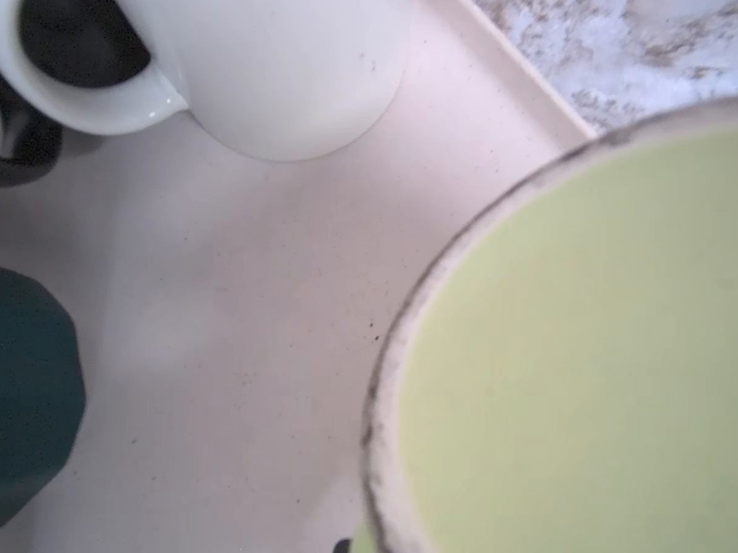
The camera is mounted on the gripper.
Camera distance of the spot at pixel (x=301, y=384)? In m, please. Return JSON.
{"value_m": 0.129}

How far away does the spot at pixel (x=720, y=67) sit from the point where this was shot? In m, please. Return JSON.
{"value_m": 0.156}

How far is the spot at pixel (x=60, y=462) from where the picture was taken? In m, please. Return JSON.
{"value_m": 0.122}

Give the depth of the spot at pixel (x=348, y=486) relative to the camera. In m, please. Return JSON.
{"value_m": 0.122}

